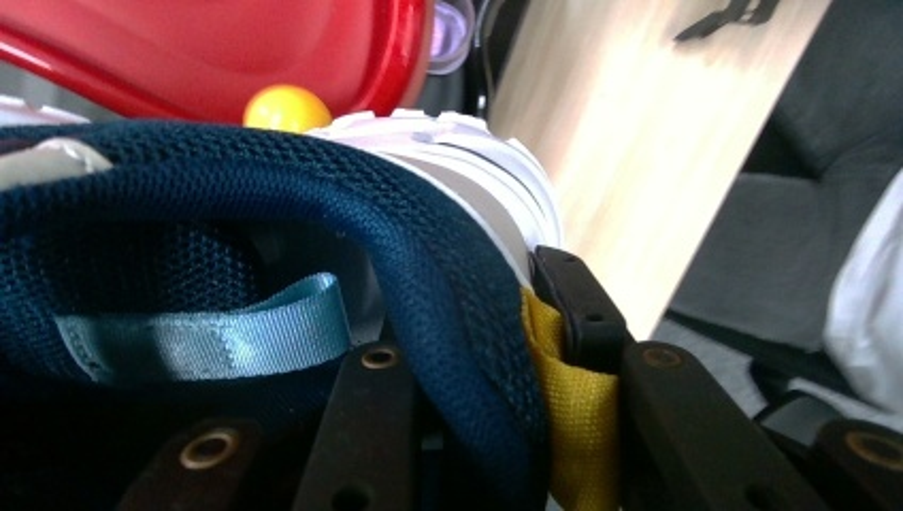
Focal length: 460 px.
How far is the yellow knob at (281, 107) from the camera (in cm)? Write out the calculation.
Real span ≈ 2.9 cm
Edges: (247, 103), (331, 113)
Span in pixels = √((331 − 247)² + (113 − 103)²) = 85 px
Distance = focal length × real span ÷ span in pixels = 460 × 2.9 ÷ 85 = 15.7 cm
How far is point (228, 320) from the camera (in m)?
0.093
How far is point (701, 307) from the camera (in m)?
0.587
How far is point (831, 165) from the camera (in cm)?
54.3
